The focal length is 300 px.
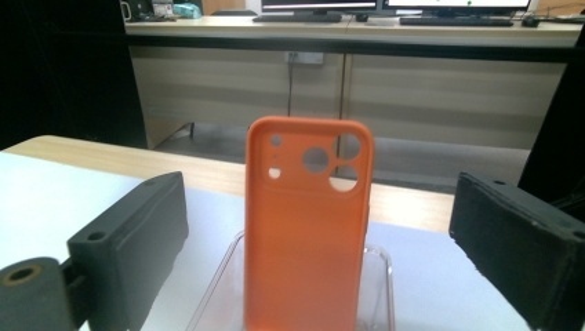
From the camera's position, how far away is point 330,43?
0.902 metres

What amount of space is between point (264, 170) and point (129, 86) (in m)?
1.263

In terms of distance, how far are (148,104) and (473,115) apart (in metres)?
1.585

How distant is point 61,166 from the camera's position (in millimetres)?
419

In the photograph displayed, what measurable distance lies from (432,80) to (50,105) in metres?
1.626

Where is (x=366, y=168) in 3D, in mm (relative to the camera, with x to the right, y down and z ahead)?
(44, 2, 176)

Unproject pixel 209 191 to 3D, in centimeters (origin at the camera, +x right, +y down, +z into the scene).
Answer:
(-11.1, 3.4, 40.4)

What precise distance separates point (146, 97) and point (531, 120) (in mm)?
1802

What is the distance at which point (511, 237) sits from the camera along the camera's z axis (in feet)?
0.240

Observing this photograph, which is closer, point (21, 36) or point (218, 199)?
point (218, 199)

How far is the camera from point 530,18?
1.177 meters

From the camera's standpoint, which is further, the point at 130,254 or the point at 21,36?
the point at 21,36

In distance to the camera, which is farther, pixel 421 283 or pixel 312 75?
pixel 312 75

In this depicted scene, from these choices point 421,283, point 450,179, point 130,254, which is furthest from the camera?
point 450,179

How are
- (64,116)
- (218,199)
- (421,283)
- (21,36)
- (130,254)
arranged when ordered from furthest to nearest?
(64,116), (21,36), (218,199), (421,283), (130,254)

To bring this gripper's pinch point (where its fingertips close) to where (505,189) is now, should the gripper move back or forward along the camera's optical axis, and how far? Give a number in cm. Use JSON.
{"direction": "back", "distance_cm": 3.1}

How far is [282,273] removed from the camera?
0.198m

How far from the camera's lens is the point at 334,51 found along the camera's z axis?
0.913 m

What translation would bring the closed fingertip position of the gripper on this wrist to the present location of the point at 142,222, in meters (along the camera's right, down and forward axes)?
(-0.044, 0.005, -0.042)

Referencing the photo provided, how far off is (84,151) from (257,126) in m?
0.464

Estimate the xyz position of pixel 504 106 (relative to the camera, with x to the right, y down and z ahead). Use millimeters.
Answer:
(873, -242, 1217)

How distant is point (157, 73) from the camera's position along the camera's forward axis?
58.71 inches

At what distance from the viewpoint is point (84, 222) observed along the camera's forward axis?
1.045 ft

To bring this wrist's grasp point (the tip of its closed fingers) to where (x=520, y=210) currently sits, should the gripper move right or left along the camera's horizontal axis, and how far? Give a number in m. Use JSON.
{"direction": "right", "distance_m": 0.046}

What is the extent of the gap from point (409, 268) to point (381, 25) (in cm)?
118.5

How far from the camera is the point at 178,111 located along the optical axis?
1.583m

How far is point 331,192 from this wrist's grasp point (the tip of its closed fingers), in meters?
0.073
